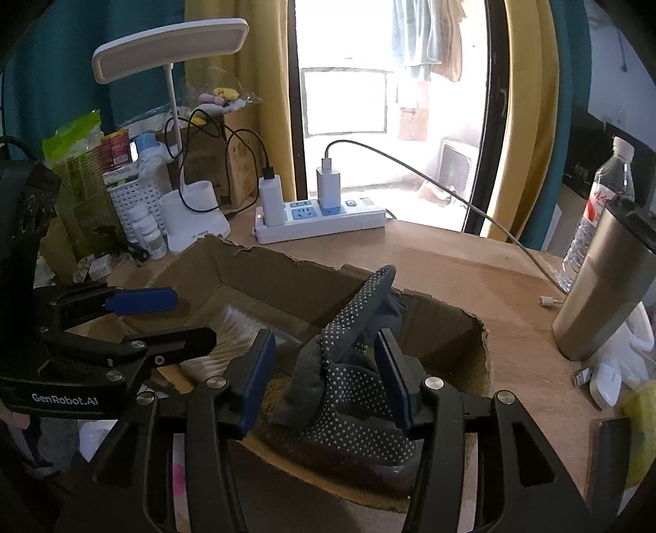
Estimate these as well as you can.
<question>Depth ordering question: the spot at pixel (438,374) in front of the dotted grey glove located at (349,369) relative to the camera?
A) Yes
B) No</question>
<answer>B</answer>
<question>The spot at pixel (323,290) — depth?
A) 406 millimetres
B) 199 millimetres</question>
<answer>B</answer>
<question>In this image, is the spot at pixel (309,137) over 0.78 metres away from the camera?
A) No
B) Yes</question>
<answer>B</answer>
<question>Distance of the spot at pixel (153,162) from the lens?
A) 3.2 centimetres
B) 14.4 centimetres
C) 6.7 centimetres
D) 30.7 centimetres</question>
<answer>D</answer>
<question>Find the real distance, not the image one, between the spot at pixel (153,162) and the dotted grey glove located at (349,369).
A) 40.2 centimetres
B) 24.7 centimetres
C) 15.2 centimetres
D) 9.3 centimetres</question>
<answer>A</answer>
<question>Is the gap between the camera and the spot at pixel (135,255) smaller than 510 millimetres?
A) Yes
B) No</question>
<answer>A</answer>
